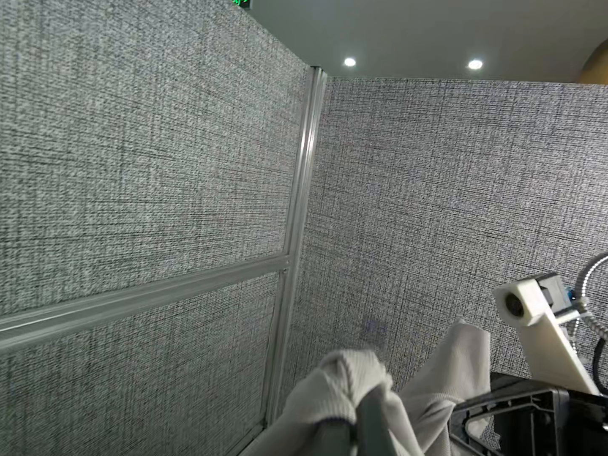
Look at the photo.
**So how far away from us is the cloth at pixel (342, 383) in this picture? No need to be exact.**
3 inches

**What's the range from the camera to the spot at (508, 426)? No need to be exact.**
7 inches

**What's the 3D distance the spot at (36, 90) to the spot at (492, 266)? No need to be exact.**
30 inches

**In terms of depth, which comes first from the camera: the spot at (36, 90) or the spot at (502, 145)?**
the spot at (36, 90)

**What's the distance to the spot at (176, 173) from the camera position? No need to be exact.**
20 inches

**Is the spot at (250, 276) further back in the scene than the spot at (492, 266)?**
yes

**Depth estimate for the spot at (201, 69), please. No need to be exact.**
20 inches

